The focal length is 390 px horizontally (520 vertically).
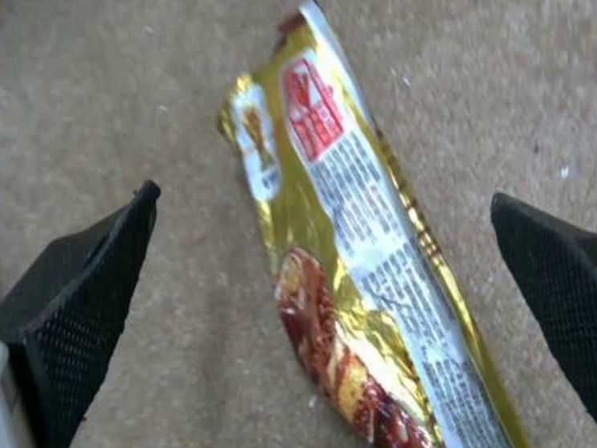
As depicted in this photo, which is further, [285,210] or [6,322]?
[285,210]

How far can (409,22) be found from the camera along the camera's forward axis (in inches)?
8.21

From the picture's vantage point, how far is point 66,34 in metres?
0.233

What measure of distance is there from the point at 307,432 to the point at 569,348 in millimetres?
124

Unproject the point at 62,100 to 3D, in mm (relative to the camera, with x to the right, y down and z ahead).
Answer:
(-139, -54, 226)

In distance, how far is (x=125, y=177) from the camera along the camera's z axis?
215mm

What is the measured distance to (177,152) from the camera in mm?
215

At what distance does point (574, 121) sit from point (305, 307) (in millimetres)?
152

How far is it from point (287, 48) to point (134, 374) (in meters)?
0.147

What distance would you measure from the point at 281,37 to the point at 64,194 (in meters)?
0.138

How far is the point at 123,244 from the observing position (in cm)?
10.0

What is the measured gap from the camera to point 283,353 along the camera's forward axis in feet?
0.640

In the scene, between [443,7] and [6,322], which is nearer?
[6,322]

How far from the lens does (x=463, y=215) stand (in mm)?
195

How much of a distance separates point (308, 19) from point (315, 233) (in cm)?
8.0

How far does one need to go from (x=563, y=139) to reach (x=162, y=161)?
209 millimetres

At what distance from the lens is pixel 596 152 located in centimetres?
19.2

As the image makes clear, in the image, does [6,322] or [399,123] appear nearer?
[6,322]

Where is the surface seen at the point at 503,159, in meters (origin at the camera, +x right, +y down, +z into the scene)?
(0.103, -0.024, 0.197)

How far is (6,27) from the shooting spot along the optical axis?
240 mm

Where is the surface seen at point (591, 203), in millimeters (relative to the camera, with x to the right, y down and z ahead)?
(142, -7, 189)
